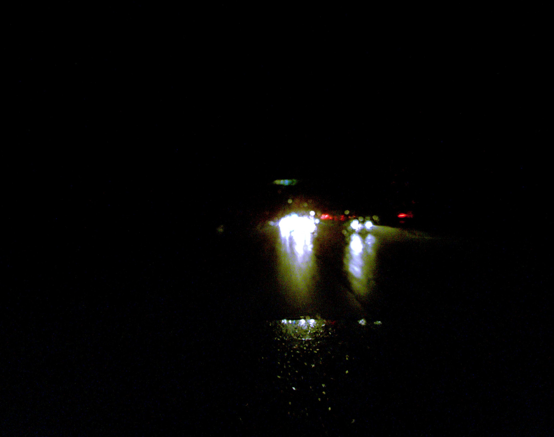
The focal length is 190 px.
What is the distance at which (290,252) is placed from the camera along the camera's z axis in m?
9.61

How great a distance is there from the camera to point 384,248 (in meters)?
9.55

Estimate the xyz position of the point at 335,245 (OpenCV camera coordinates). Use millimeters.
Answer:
(3358, 1428, 11322)

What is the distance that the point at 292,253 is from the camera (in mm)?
9414

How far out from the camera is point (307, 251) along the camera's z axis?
9.61 meters

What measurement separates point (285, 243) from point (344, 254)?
5.02m

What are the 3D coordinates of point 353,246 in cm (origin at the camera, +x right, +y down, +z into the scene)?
(424, 144, 1094)

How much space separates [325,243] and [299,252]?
3542 millimetres

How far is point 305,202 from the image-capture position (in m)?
2.85

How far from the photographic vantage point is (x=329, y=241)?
44.2 ft

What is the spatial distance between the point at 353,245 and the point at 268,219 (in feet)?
155

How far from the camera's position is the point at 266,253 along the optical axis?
9347mm

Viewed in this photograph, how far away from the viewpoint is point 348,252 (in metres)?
8.87

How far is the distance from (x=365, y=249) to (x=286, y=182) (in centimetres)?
1258

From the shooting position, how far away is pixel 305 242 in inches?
517

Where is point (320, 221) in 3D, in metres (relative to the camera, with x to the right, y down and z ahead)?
(12.54, 0.31, 57.41)
